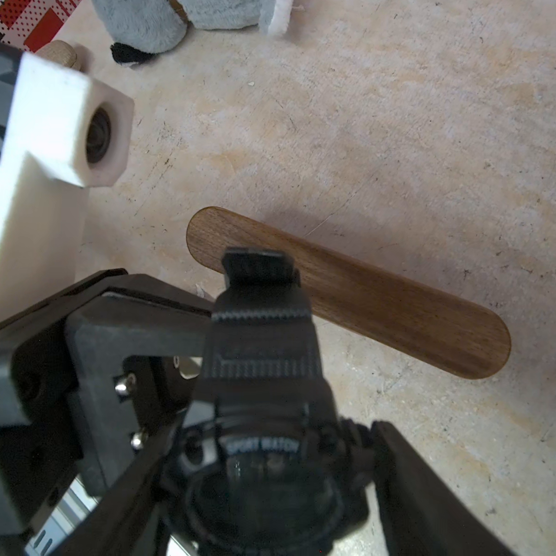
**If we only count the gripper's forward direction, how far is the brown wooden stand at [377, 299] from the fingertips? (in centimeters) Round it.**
13 centimeters

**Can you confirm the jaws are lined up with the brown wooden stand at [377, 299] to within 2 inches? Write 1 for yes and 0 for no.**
0

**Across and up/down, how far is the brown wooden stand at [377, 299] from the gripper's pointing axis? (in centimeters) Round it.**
right by 8 centimeters, down by 3 centimeters

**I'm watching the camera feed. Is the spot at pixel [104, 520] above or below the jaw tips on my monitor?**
below

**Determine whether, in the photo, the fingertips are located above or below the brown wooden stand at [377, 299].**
below

